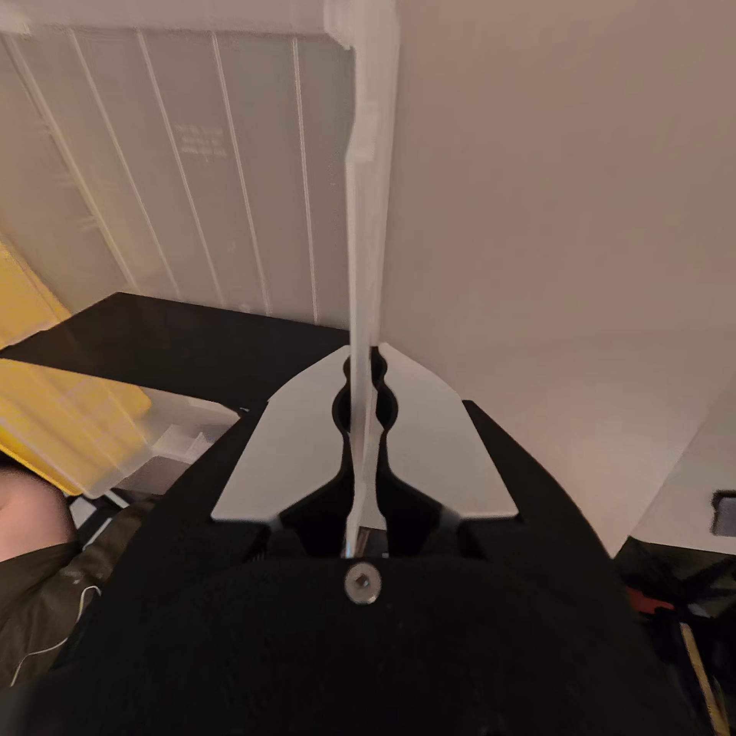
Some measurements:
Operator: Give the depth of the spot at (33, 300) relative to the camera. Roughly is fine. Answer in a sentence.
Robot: The spot at (33, 300) has a depth from the camera of 21 cm.
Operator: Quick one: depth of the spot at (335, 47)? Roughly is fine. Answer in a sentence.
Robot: The distance between the lens and the spot at (335, 47) is 12 cm.
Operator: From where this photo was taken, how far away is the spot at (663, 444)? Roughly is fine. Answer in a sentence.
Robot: Relative to the camera, the spot at (663, 444) sits at a depth of 20 cm.
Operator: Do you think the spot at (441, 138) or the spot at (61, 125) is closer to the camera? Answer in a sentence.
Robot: For the spot at (441, 138) versus the spot at (61, 125), closer to the camera is the spot at (441, 138).
